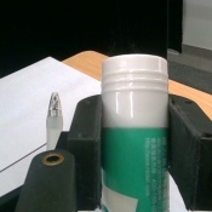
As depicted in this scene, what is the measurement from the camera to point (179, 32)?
1806mm

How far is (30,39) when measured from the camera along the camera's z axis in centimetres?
109.2

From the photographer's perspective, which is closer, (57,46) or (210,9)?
(57,46)

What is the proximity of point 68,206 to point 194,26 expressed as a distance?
1848mm

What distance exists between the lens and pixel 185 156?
8.0cm

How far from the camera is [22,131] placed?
0.363 m

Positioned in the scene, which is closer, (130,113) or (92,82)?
(130,113)

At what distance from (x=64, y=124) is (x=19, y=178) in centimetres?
9.8

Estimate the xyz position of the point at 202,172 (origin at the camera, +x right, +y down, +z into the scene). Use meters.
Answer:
(0.027, 0.019, 0.073)

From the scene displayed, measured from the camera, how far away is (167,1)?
46.35 inches

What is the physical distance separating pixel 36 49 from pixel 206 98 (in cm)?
89.1

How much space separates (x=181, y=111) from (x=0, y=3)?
1032mm

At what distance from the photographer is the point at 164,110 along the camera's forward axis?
3.74 inches

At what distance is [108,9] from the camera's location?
1.337 meters

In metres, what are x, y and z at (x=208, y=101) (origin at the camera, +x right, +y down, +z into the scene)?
(0.155, -0.007, 0.392)

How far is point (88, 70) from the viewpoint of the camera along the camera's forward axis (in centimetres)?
51.8

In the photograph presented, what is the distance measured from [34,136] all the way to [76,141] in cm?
29.4

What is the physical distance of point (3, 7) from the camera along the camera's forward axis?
0.970 m

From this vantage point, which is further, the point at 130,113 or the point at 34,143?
the point at 34,143

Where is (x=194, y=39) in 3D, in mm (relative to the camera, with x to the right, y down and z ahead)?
(600, -452, 1766)

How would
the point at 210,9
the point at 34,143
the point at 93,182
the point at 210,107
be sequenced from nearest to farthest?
1. the point at 93,182
2. the point at 34,143
3. the point at 210,107
4. the point at 210,9

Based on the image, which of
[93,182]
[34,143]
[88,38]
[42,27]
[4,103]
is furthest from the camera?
[88,38]

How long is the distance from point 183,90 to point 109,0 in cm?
104.0
